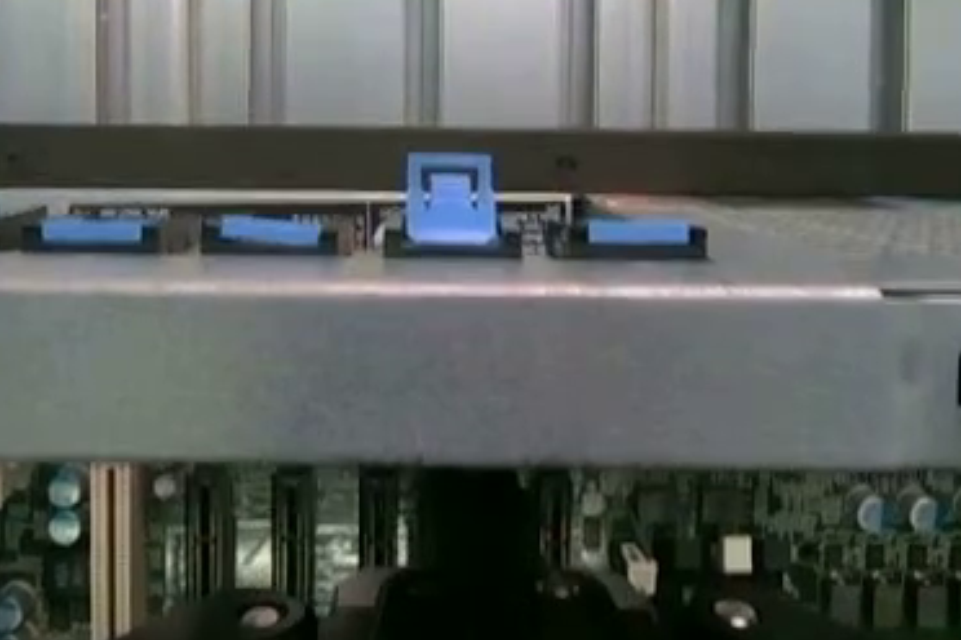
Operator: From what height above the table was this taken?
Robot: 10.2 in
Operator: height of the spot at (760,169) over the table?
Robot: 0.6 in
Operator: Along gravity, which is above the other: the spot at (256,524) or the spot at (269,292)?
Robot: the spot at (269,292)
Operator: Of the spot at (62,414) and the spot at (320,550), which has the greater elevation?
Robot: the spot at (62,414)
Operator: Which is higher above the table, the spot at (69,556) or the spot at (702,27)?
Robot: the spot at (69,556)
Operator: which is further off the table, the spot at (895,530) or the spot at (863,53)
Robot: the spot at (895,530)
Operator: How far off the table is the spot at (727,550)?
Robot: 1.5 in
